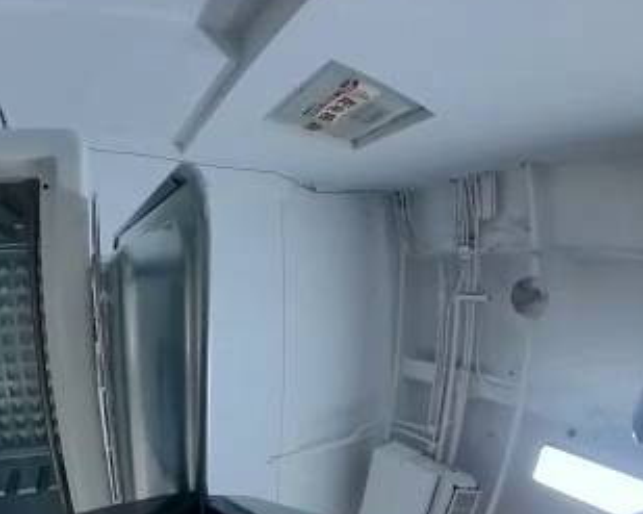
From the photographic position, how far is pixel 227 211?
166.9cm

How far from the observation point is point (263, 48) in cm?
88.7

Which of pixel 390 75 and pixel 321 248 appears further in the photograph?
pixel 321 248

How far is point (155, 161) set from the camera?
139.0 cm

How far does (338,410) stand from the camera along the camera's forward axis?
2069 mm

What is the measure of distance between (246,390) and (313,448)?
27.80 inches

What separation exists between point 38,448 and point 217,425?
1426 millimetres

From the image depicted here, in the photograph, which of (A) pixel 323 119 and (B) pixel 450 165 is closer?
(A) pixel 323 119

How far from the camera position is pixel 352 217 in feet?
7.42

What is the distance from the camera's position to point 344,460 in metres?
2.08

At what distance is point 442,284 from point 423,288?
15.5cm

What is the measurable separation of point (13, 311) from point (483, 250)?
7.183 feet

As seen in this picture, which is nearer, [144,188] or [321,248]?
[144,188]

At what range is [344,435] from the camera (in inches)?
82.51

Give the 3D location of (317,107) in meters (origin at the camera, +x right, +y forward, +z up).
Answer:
(0.008, 1.313, 0.608)

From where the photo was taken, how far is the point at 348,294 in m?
2.18

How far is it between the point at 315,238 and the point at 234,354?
0.88 m

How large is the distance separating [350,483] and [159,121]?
2.67 metres

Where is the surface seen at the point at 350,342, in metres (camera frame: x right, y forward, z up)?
(0.213, 2.163, -0.567)

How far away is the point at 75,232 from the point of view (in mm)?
139

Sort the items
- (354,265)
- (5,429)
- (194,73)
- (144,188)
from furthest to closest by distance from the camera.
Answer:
(354,265) > (144,188) > (194,73) > (5,429)

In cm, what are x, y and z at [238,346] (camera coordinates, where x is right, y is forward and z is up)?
(-43.6, 163.1, -48.3)

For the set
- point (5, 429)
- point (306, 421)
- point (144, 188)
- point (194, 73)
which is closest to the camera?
point (5, 429)
